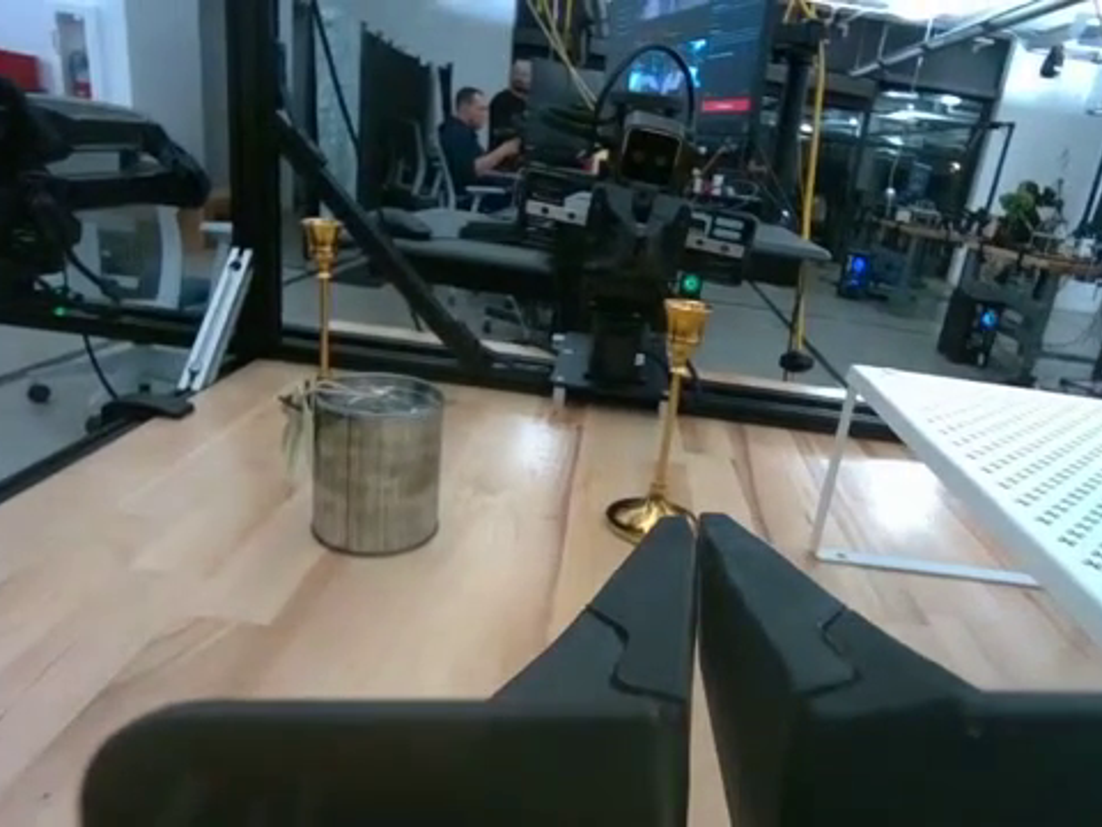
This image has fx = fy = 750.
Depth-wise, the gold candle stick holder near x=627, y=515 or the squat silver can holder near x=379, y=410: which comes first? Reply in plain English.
From the camera's viewpoint, the closer of the gold candle stick holder near x=627, y=515 and the squat silver can holder near x=379, y=410 is the squat silver can holder.
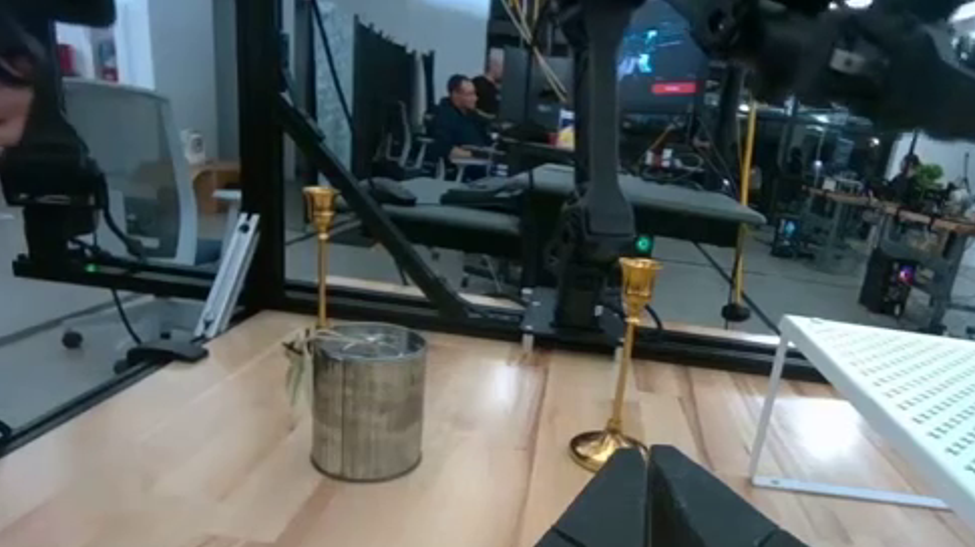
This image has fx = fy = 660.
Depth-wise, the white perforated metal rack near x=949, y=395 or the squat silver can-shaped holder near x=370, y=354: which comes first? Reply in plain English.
From the camera's viewpoint, the closer of the white perforated metal rack near x=949, y=395 and the squat silver can-shaped holder near x=370, y=354 is the white perforated metal rack.
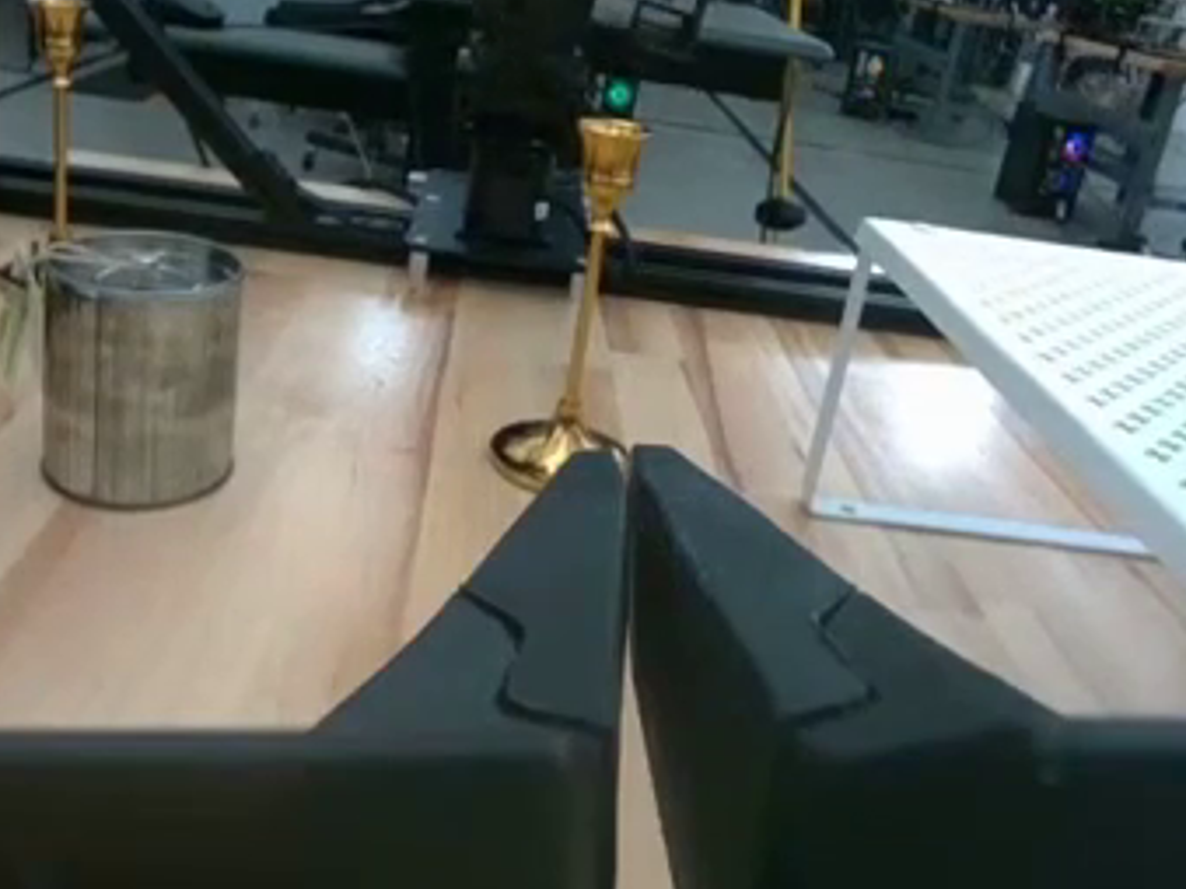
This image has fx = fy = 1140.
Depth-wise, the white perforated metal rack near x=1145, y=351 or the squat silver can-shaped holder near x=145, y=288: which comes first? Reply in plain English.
From the camera's viewpoint, the closer of the white perforated metal rack near x=1145, y=351 and the squat silver can-shaped holder near x=145, y=288 is the white perforated metal rack.
